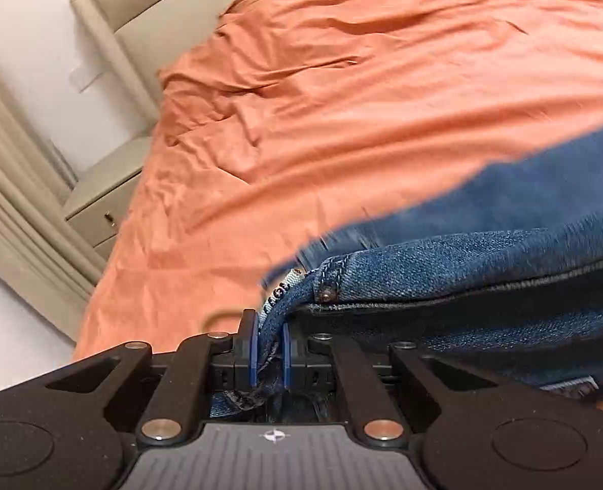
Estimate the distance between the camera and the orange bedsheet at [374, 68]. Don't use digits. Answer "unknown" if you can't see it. twenty-five inches
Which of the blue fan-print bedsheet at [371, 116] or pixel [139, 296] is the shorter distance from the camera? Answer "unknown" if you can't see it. unknown
